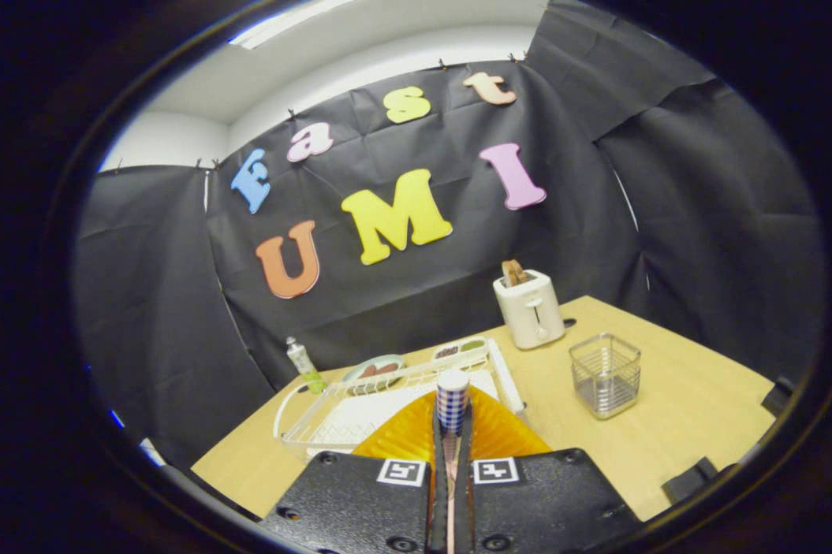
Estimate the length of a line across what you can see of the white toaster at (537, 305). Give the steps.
Real size ~ 12.7 cm
Endpoints: (503, 317), (556, 299)
Size in pixels = sqrt((556 - 503)**2 + (317 - 299)**2) = 56 px
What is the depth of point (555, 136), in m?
0.793
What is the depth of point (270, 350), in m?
0.856
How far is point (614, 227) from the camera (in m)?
0.826
